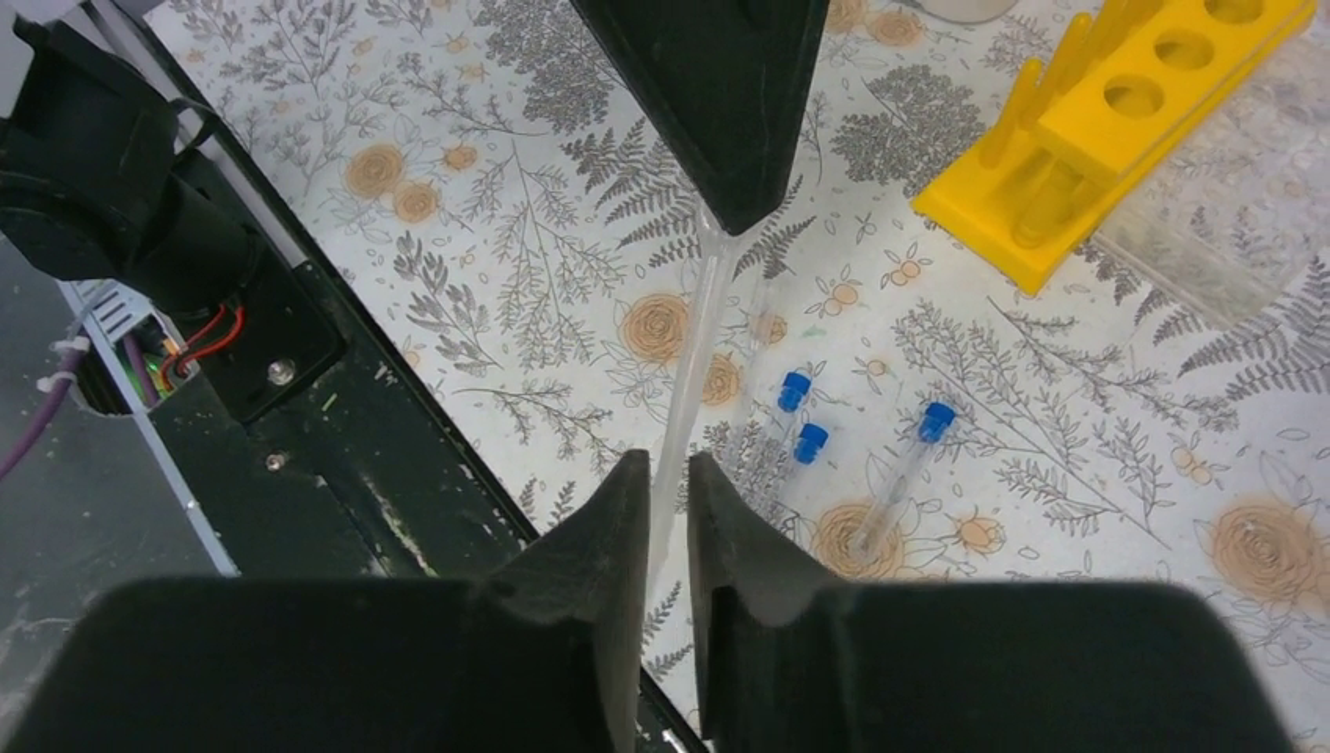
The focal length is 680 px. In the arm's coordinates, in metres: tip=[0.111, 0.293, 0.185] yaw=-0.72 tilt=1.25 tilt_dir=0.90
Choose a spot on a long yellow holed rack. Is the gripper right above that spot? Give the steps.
Long yellow holed rack: pixel (1147, 63)
Where the gripper would land: (728, 561)
Offset right in the picture ~ 0.182 m
Offset up in the picture ~ 0.184 m
Picture right, in the arm's axes = (cos(yaw), sin(yaw)) = (cos(-0.72), sin(-0.72)) = (0.752, -0.659)
Picture up, in the arm's axes = (-sin(yaw), cos(yaw)) = (0.659, 0.752)
Move = offset right * picture right + offset up * picture up = 0.182 * (0.752, -0.659) + 0.184 * (0.659, 0.752) = (0.258, 0.018) m
New position = tip + move = (0.111, 0.293) + (0.258, 0.018) = (0.369, 0.311) m
Length of the move = sqrt(0.258**2 + 0.018**2) = 0.259 m
Lined up (within 0.02 m)? 0.259 >= 0.02, so no
